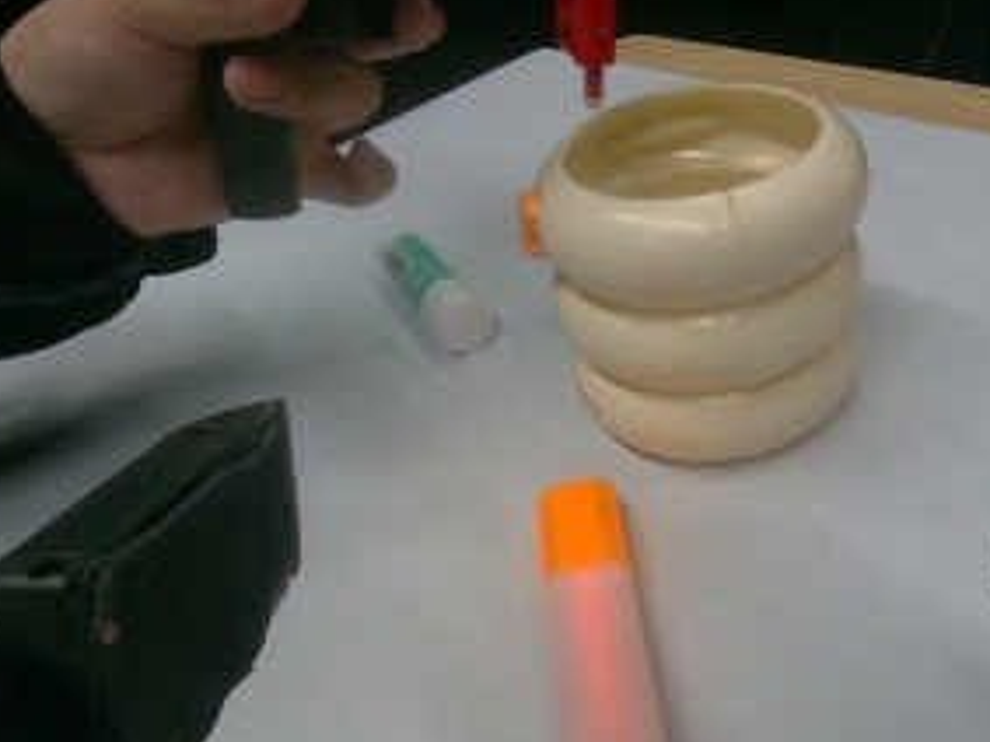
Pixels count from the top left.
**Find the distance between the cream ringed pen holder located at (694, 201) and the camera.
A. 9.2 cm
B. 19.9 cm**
B

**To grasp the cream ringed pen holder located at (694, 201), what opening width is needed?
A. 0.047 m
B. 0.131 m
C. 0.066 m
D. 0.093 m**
D

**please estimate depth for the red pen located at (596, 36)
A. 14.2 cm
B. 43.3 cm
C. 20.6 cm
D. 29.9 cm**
C

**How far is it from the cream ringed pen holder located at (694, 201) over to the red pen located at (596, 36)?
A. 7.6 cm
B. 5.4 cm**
B

